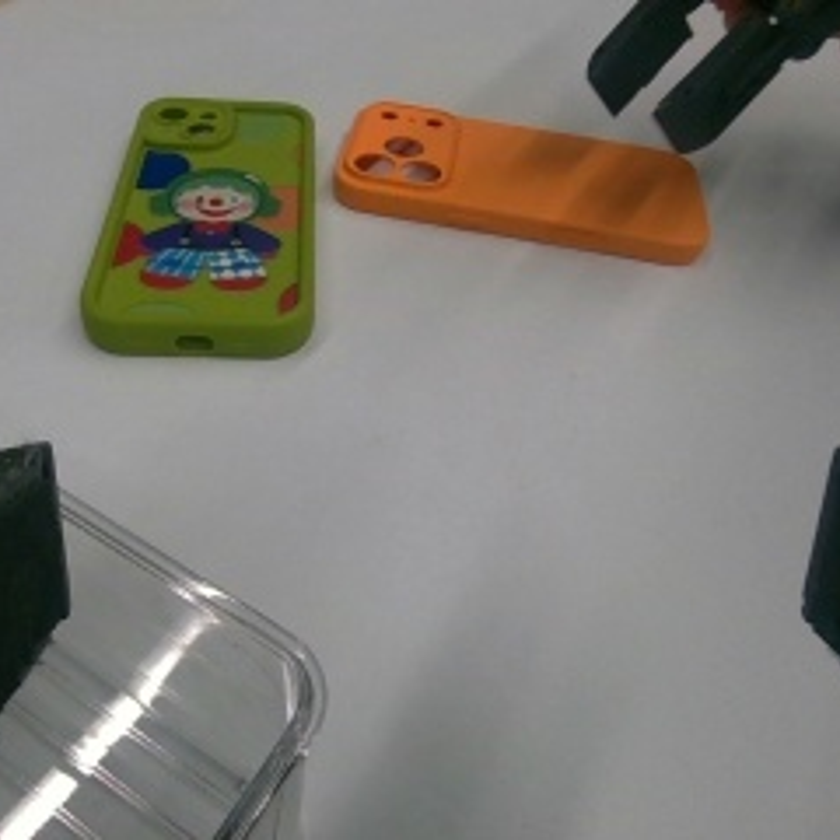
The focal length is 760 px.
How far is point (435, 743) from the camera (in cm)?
17.2
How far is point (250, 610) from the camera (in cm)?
17.8
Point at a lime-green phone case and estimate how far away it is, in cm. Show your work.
Location: (201, 285)
Opposite edges: (106, 227), (313, 227)
Apparent size = 313 - 106 = 207 px
Actual size ~ 7.3 cm
Distance from the camera = focal length * actual size / apparent size = 760 * 7.3 / 207 = 26.8 cm
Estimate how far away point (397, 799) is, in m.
0.16
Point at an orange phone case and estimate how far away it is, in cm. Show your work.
Location: (593, 194)
Opposite edges: (345, 151), (704, 212)
Apparent size = sqrt((704 - 345)**2 + (212 - 151)**2) = 364 px
Actual size ~ 15.1 cm
Distance from the camera = focal length * actual size / apparent size = 760 * 15.1 / 364 = 31.5 cm
